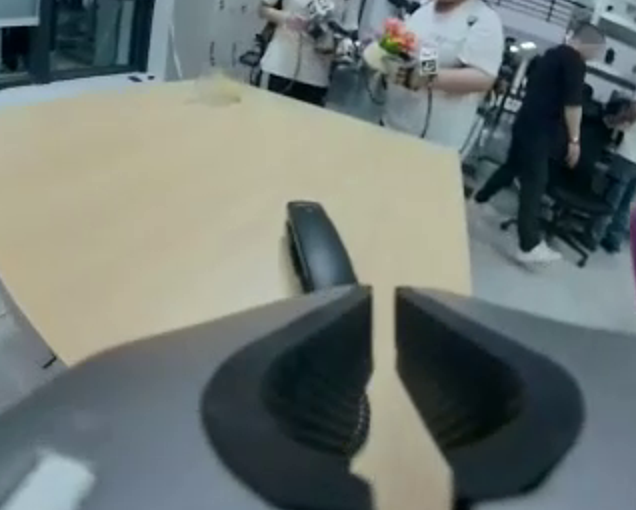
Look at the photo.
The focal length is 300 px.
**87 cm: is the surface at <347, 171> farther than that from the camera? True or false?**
false

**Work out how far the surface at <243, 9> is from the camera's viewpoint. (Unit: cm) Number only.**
184.7

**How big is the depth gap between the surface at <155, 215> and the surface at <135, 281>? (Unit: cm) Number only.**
8.2

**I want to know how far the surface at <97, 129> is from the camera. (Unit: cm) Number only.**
53.1

